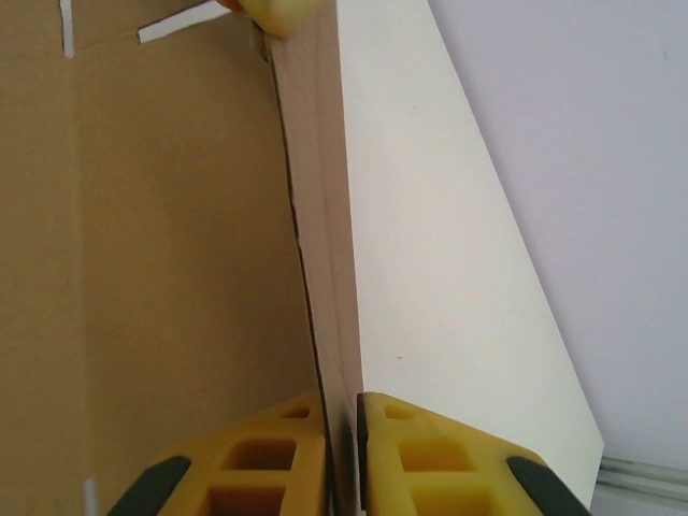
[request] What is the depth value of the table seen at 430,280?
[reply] Roughly 361mm.
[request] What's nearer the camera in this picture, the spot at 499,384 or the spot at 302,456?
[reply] Closer: the spot at 302,456
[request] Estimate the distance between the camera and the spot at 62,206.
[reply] Estimated at 182mm.
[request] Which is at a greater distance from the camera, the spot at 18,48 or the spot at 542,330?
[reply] The spot at 542,330 sits farther back.
